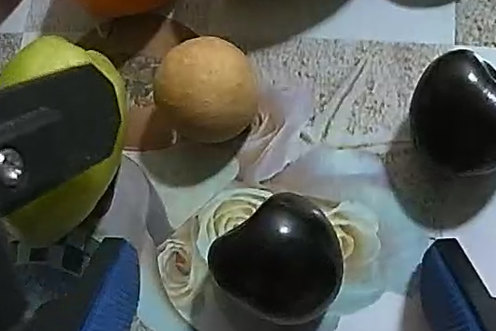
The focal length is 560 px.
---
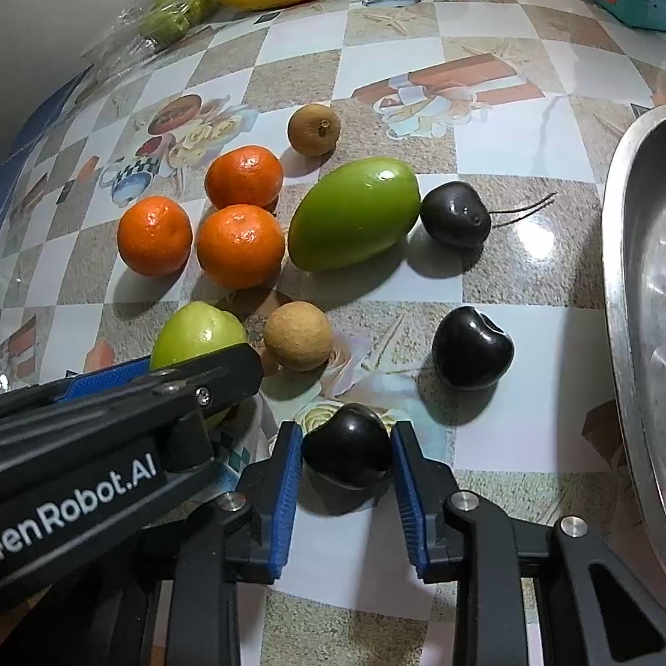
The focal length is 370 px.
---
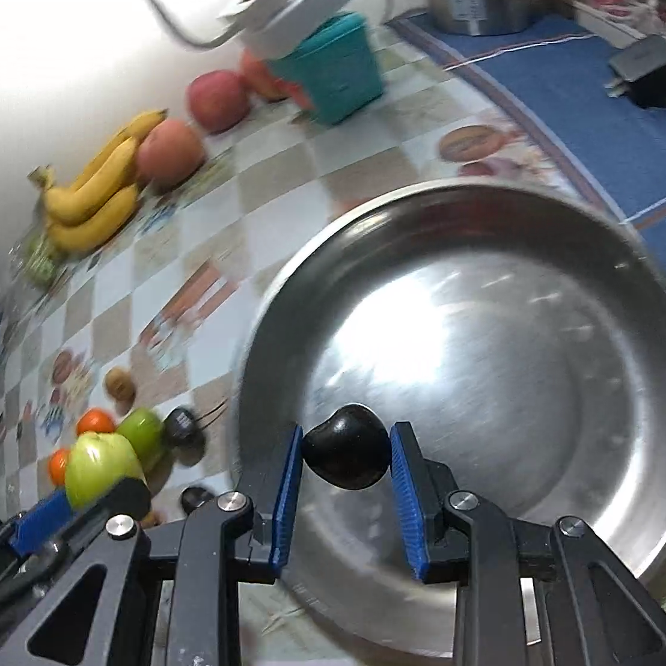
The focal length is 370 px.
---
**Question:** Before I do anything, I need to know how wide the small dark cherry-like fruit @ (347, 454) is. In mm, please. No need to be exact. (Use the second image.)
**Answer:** around 26 mm

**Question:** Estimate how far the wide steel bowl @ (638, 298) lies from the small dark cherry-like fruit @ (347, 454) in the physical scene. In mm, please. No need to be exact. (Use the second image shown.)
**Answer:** around 127 mm

